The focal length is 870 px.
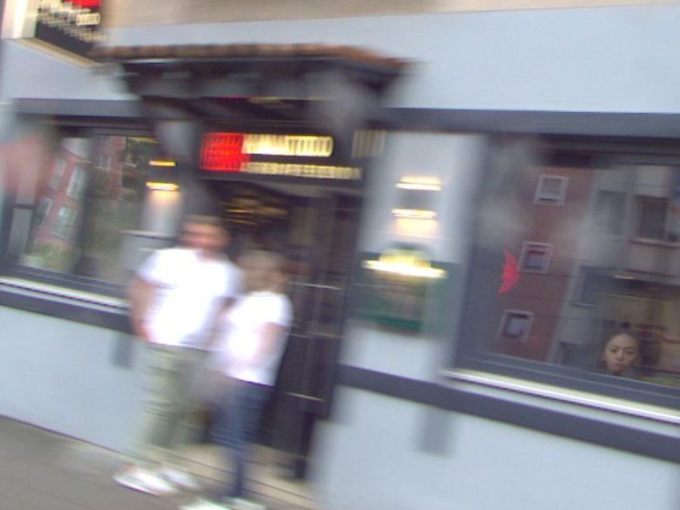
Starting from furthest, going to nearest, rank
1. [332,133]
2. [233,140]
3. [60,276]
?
[60,276], [233,140], [332,133]

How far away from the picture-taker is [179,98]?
6.41 meters

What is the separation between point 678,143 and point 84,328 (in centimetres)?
512

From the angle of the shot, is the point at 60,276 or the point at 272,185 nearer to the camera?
the point at 272,185

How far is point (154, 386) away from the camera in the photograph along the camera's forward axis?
6.03 m

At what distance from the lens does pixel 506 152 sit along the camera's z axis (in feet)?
18.1

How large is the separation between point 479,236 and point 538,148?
64 centimetres

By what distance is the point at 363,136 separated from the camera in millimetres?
6057

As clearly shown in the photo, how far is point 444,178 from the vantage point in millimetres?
5722

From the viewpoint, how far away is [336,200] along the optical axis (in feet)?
21.6

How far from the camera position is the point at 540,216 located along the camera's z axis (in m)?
11.0

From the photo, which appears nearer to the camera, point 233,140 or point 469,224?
point 469,224

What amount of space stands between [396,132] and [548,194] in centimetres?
549

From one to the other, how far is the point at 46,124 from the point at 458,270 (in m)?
4.69

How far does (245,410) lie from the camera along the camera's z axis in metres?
5.53

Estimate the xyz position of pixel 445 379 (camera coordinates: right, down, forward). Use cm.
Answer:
(68, 77, 549)

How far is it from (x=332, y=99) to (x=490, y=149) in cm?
103

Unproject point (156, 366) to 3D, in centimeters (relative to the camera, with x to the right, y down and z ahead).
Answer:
(-124, 74, 607)

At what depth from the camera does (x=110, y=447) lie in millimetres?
7279

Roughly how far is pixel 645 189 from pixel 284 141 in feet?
11.7

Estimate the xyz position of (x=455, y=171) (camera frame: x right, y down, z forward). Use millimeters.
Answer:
(761, -512, 5670)

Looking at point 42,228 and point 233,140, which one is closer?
point 233,140

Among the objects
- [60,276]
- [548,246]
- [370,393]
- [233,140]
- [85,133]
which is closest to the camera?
[370,393]
